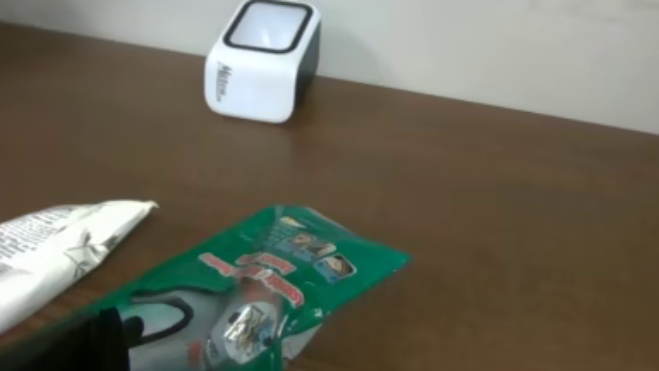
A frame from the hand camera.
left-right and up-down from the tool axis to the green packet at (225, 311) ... left 85 millimeters, down 129 millimeters
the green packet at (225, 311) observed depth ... 290 millimeters
